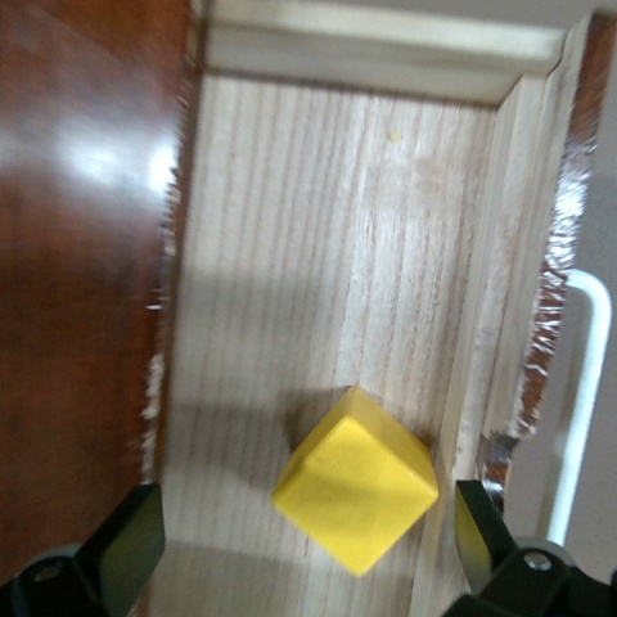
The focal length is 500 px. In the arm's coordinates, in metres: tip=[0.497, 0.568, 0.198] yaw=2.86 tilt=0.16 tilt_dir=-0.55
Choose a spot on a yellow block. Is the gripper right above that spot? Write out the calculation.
Yellow block: pixel (355, 487)
Spot straight below the gripper: (325, 459)
Gap right in the image: about 0.012 m
Gap up in the image: about -0.011 m
Image right, in the arm's axes = (cos(yaw), sin(yaw)) = (cos(2.86), sin(2.86)) = (-0.961, 0.278)
Image up, in the arm's axes = (-sin(yaw), cos(yaw)) = (-0.278, -0.961)
Move = gap right * image right + gap up * image up = 0.012 * (-0.961, 0.278) + (-0.011) * (-0.278, -0.961) = (-0.008, 0.014) m
New position = tip + move = (0.497, 0.568) + (-0.008, 0.014) = (0.489, 0.582) m
Distance to move = sqrt((-0.008)^2 + 0.014^2) = 0.016 m
Lined up (within 0.02 m)? 0.016 < 0.02, so yes
